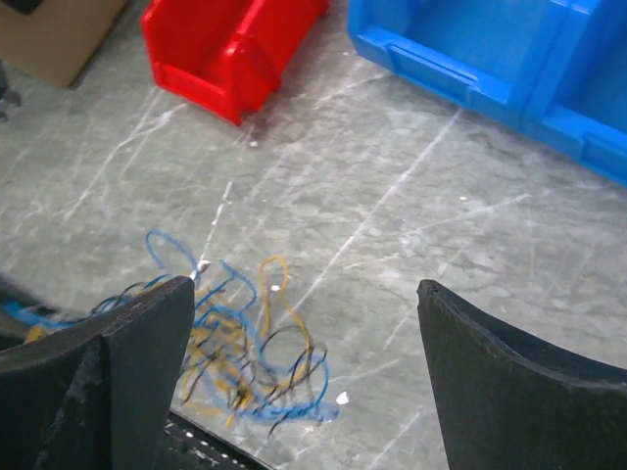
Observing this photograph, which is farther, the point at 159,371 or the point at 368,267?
the point at 368,267

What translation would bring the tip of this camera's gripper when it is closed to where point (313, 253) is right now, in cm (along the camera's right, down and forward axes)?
(0.4, -0.2, 21.5)

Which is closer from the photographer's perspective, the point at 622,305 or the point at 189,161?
the point at 622,305

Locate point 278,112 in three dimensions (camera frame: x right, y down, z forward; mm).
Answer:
(-34, -119, 411)

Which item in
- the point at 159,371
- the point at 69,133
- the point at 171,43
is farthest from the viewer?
the point at 69,133

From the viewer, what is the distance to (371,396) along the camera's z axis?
0.322 metres

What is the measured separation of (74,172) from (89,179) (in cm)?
2.7

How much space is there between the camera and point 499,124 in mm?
332

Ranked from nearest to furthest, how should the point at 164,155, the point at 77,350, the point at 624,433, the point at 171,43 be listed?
the point at 624,433, the point at 77,350, the point at 171,43, the point at 164,155

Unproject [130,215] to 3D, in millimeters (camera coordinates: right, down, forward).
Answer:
(-193, -20, 449)

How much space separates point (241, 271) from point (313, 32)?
0.798ft

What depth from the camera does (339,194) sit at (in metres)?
0.368

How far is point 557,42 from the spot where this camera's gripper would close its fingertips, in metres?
0.208

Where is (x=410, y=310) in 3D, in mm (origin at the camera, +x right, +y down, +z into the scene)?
(75, 58, 325)

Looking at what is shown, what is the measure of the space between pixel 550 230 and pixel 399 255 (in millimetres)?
110

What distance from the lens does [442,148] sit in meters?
0.344

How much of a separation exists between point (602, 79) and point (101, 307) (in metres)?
0.489

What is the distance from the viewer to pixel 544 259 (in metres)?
0.300

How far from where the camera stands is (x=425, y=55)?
308 mm

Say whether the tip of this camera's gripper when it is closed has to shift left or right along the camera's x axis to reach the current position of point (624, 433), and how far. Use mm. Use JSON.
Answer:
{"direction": "right", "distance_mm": 41}

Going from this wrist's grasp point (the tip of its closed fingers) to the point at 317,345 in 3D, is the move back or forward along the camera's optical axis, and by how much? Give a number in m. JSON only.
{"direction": "forward", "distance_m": 0.196}

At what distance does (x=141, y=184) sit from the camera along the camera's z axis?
1.487ft

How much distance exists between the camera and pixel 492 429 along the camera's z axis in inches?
3.27

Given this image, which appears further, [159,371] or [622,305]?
[622,305]

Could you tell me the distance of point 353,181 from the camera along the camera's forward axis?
0.366 metres

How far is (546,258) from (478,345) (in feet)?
0.811

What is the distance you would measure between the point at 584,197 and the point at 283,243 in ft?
0.775
